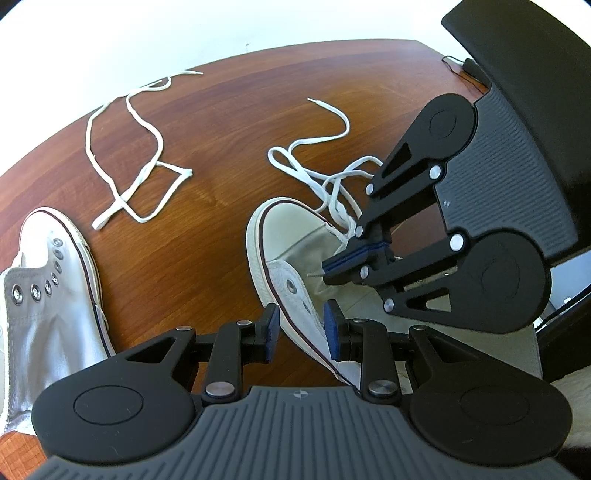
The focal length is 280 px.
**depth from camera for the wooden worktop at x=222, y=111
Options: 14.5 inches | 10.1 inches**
14.5 inches

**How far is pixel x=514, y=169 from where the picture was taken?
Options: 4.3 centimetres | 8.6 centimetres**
8.6 centimetres

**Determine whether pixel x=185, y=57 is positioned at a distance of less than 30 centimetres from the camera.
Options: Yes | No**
No

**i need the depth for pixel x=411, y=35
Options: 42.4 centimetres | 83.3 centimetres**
83.3 centimetres

